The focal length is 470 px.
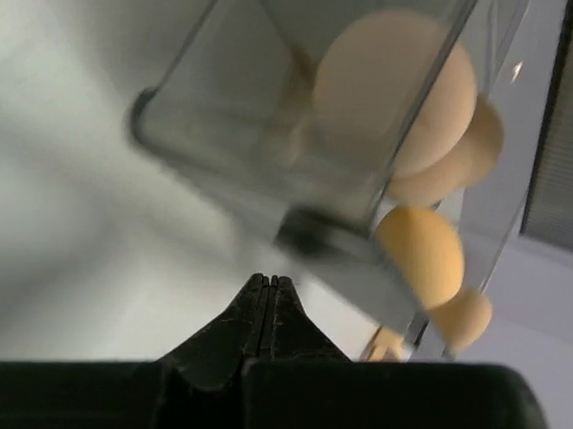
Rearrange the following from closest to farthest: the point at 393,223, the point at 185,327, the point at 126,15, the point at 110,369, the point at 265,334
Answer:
the point at 110,369 → the point at 265,334 → the point at 126,15 → the point at 393,223 → the point at 185,327

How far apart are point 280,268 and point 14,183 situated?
0.171 metres

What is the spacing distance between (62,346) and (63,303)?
0.017 meters

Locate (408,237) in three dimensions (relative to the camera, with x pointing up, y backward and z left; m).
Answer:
(-0.009, -0.184, -0.048)

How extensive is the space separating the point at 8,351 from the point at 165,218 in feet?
0.226

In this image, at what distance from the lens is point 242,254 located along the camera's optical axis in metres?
0.237

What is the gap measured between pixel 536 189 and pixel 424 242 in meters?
0.055

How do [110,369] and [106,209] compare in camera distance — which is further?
[106,209]

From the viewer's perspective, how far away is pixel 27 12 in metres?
0.116

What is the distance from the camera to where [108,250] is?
162 mm

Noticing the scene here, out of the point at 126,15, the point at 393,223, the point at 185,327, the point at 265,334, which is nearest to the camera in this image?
the point at 265,334

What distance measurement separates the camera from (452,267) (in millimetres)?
192

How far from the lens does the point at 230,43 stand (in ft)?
0.542

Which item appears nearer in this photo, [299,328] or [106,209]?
[299,328]

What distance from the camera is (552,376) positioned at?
30.84 inches

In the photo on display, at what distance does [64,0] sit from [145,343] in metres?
0.132

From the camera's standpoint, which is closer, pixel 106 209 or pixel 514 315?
pixel 106 209

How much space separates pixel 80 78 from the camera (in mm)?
133

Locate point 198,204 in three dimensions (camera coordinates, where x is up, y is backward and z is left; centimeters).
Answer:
(0.4, -19.5, 3.7)

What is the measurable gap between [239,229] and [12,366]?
0.194 metres

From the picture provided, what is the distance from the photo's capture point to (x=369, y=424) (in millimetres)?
31

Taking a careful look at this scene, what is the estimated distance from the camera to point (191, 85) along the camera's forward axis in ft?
0.539

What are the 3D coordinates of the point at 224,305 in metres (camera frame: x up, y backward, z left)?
(-0.047, -0.239, 0.032)
